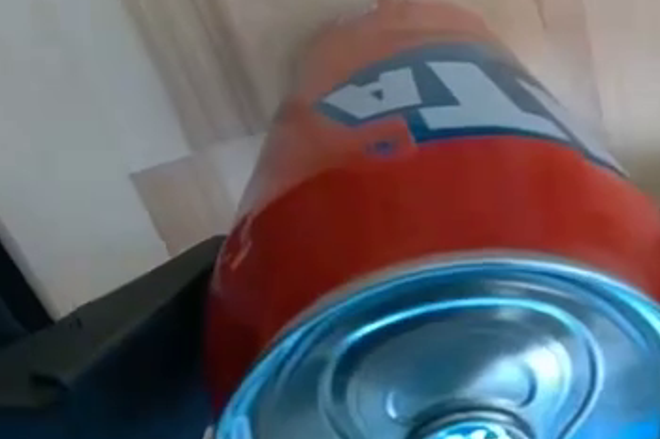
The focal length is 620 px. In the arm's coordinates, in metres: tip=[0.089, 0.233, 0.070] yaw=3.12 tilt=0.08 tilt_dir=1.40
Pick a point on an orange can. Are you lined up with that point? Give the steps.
Orange can: pixel (440, 243)
Where the gripper would land: (448, 261)
Error right in the picture: about -0.005 m
Error up in the picture: about 0.027 m
Picture right, in the arm's axes = (cos(yaw), sin(yaw)) = (cos(3.12), sin(3.12)) = (-1.000, 0.022)
Picture up, in the arm's axes = (-sin(yaw), cos(yaw)) = (-0.022, -1.000)
Move = error right * picture right + error up * picture up = -0.005 * (-1.000, 0.022) + 0.027 * (-0.022, -1.000) = (0.004, -0.027) m
New position = tip + move = (0.089, 0.233) + (0.004, -0.027) = (0.093, 0.206) m
Distance to move = sqrt(0.004^2 + (-0.027)^2) = 0.027 m
Lined up (within 0.02 m)? 0.027 >= 0.02, so no
